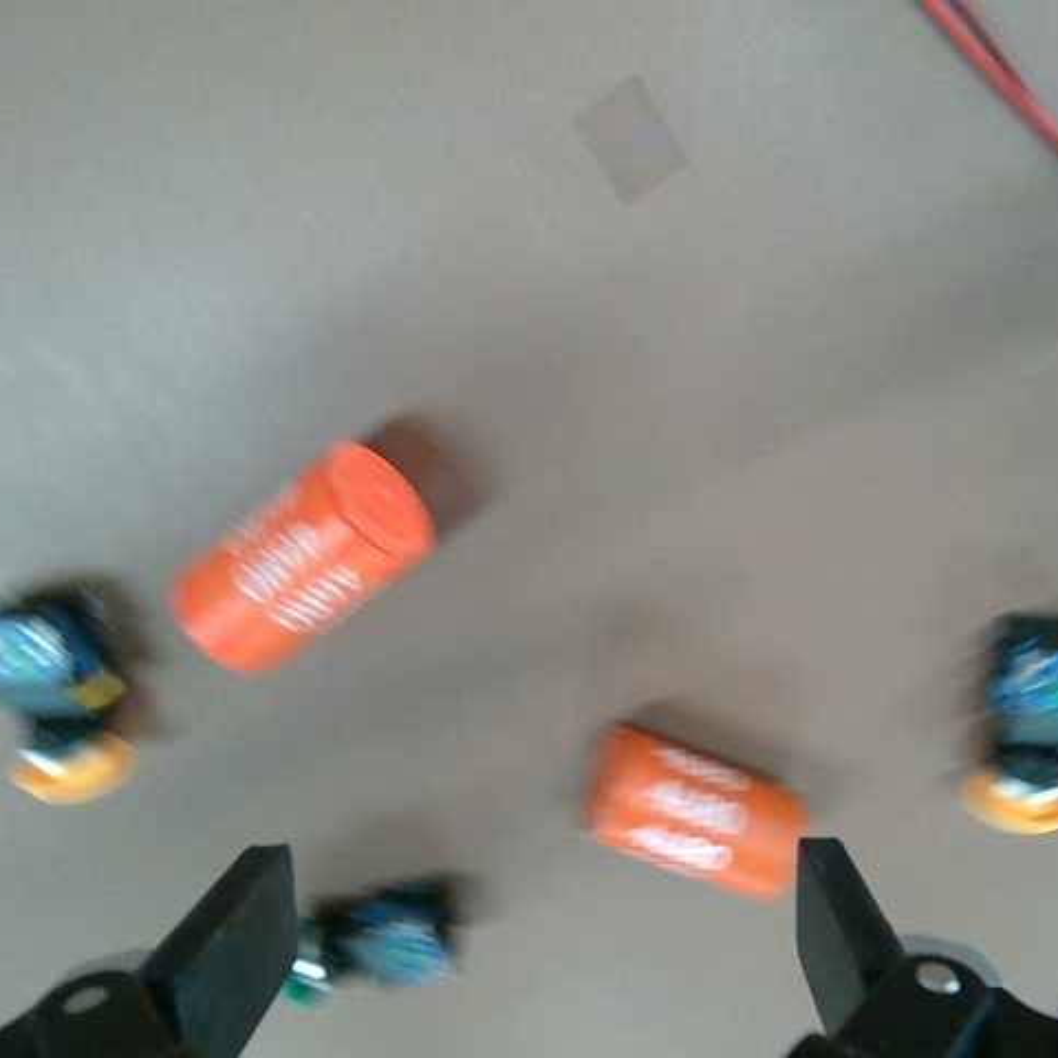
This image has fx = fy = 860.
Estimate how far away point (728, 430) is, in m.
0.297
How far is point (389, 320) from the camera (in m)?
0.286
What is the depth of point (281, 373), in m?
0.296
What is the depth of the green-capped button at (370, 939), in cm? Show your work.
Physical span ≈ 3.9 cm
Edges: (362, 894), (378, 983)
Span in pixels = √((378 − 362)² + (983 − 894)²) = 90 px
Depth = focal length × physical span ÷ span in pixels = 860 × 3.9 ÷ 90 = 37.3 cm
